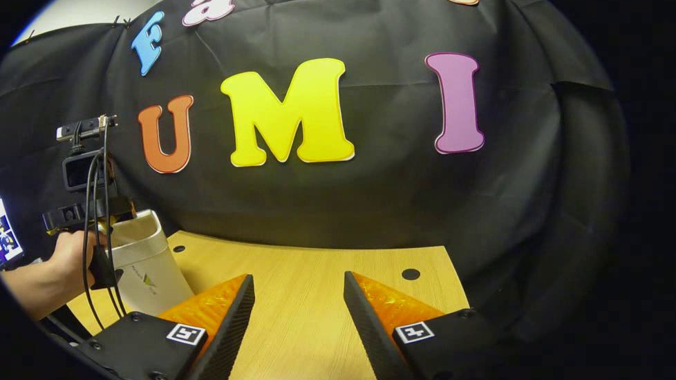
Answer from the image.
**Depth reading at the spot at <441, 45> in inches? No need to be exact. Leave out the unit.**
16

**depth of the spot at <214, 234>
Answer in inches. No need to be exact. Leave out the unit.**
29

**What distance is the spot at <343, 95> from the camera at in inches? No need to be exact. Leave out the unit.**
19

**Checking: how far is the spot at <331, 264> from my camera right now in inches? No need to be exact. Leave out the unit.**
25

